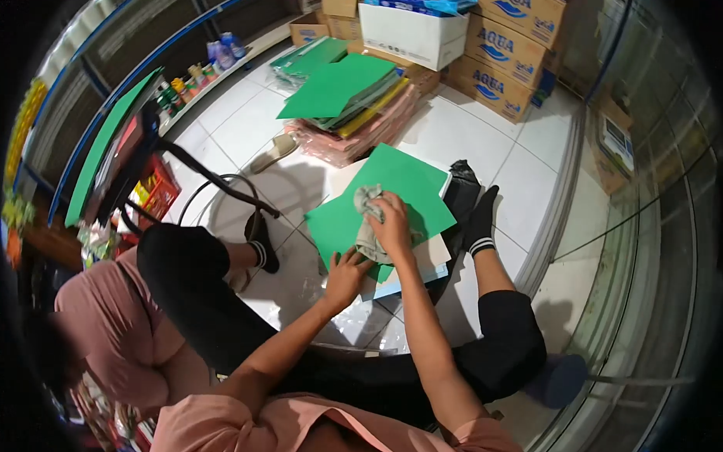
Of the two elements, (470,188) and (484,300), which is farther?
(470,188)

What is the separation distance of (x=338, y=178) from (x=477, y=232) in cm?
47.9

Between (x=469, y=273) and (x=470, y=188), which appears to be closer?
(x=469, y=273)

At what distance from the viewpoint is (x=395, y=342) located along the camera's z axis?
0.578m

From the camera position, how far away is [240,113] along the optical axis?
40.86 inches

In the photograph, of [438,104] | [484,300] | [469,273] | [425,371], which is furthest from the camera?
[438,104]

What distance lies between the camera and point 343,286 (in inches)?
17.79

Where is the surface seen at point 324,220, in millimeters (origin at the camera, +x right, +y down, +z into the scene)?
(-92, -12, 589)

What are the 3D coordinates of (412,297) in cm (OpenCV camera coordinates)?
(8.9, 12.5, 39.9)

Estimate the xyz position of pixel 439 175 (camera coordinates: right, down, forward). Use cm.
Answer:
(20.8, -13.2, 60.2)

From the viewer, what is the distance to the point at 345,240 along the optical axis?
562 millimetres

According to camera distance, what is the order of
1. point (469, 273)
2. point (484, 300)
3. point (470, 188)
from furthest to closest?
point (470, 188), point (469, 273), point (484, 300)

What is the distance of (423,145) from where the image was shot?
30.11 inches

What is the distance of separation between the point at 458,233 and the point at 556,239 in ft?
0.940

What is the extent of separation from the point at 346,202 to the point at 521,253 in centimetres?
55.0

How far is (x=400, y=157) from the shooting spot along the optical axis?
0.630 metres

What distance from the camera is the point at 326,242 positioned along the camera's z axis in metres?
0.570

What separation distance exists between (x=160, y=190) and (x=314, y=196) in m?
0.791

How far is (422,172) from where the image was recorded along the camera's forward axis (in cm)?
60.6

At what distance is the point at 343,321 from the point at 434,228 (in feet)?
1.147

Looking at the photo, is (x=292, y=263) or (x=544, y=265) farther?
(x=292, y=263)

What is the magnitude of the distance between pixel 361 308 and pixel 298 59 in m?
1.029

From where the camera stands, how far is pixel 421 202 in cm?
57.4
